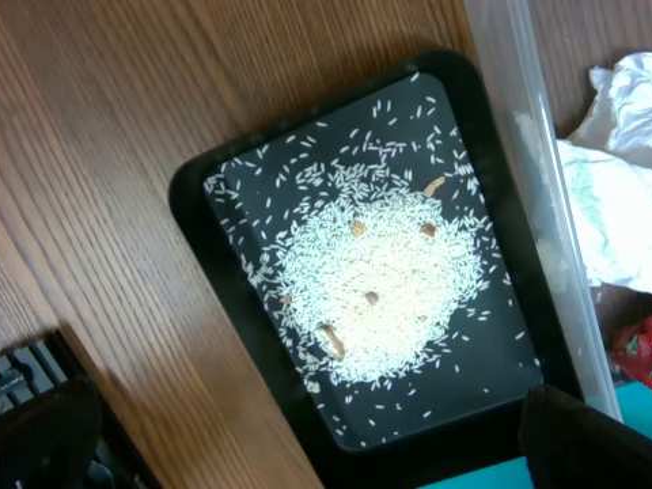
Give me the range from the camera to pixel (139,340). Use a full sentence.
The range from the camera to pixel (139,340) is 33.0 centimetres.
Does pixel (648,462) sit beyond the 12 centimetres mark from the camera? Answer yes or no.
No
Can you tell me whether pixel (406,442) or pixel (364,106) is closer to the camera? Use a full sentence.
Between pixel (406,442) and pixel (364,106), the one more in the foreground is pixel (364,106).
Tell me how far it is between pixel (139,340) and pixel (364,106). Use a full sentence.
Measured point to point, pixel (139,340) and pixel (364,106) are 23.6 centimetres apart.
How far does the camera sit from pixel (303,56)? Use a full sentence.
Pixel (303,56) lies at roughly 26.6 centimetres from the camera.
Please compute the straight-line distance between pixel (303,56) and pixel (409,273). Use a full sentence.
Pixel (409,273) lies at a distance from pixel (303,56) of about 15.8 centimetres.
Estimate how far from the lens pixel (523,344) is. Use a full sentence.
Pixel (523,344) is at a depth of 32.7 centimetres.
